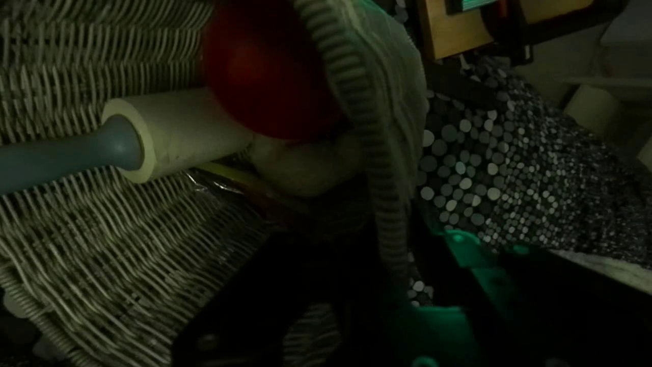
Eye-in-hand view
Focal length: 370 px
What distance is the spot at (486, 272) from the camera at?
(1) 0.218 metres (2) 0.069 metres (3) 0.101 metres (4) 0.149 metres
3
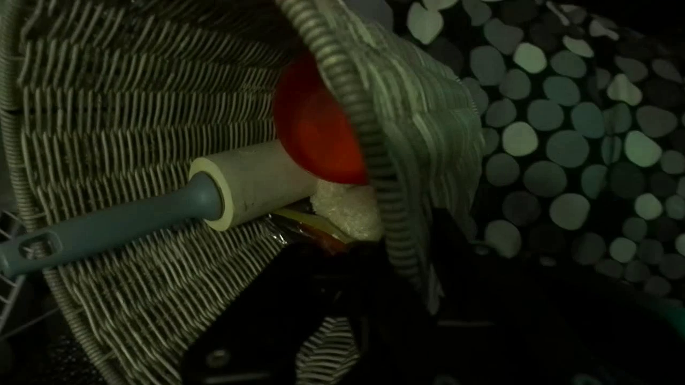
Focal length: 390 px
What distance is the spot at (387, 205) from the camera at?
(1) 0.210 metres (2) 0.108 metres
2
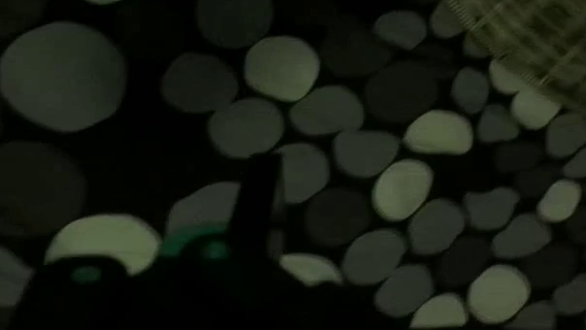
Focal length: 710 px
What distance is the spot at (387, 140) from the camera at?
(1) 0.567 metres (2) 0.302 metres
1
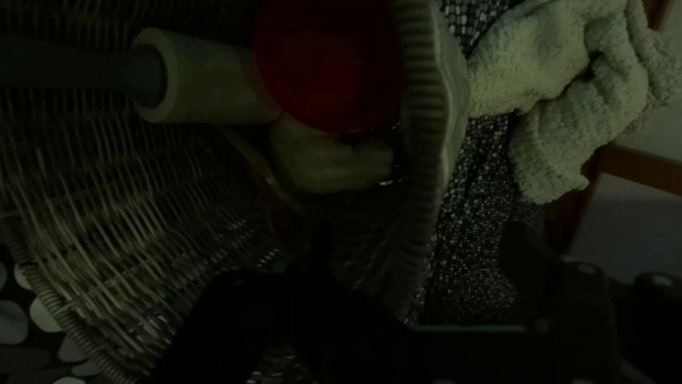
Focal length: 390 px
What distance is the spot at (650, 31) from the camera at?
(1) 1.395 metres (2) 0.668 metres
2
